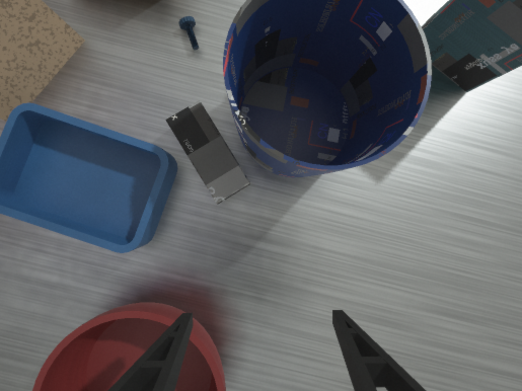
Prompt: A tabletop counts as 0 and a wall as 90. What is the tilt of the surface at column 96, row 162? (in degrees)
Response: 0 deg

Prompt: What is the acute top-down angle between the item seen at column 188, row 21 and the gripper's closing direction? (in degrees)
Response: 71 deg

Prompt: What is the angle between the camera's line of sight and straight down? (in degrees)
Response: 3 deg

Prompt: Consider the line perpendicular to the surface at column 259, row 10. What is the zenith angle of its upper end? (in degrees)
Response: 88 deg

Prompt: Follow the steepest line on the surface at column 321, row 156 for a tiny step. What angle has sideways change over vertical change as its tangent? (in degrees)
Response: 90 deg

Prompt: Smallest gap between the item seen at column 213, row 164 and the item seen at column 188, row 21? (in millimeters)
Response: 35 mm

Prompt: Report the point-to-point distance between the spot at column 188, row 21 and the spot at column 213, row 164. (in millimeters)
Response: 87 mm

